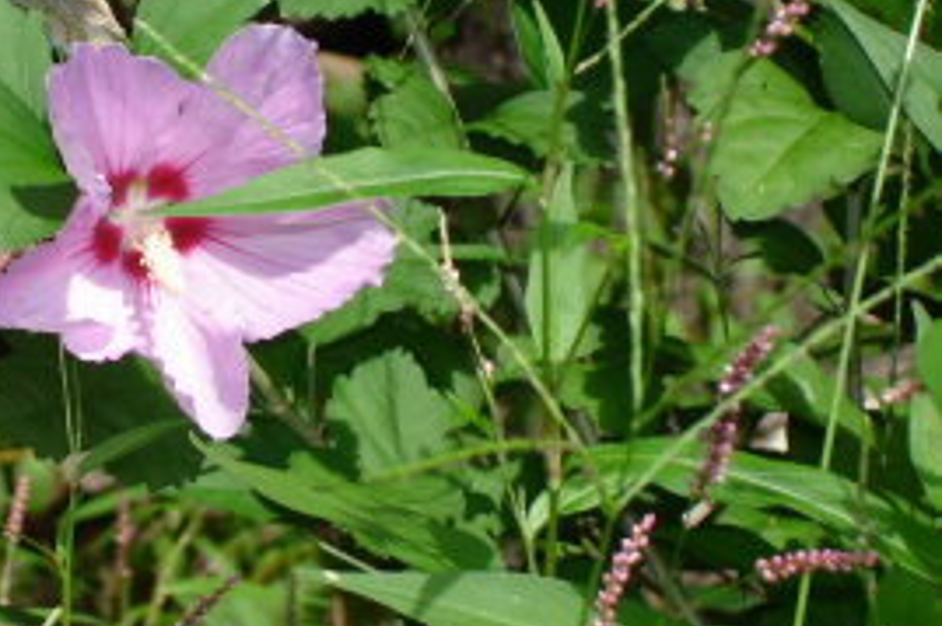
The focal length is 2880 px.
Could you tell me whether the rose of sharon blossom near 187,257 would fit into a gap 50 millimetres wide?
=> no
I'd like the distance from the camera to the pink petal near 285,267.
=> Along the camera's viewing axis, the pink petal near 285,267 is 659 millimetres out.
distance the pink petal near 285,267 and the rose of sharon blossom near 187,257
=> Straight-line distance, the pink petal near 285,267 to the rose of sharon blossom near 187,257: 25 millimetres.
